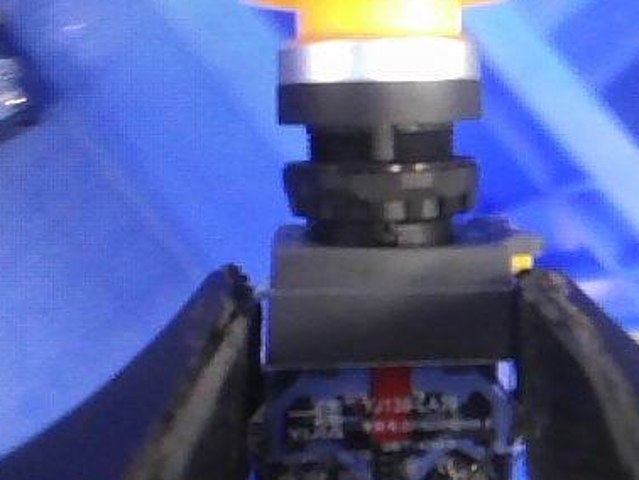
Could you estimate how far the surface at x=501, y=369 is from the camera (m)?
0.11
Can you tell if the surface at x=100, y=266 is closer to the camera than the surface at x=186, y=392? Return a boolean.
False
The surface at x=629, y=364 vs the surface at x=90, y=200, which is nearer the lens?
surface at x=629, y=364
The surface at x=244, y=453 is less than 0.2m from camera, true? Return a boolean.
True
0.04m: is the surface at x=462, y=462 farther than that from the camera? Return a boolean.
True
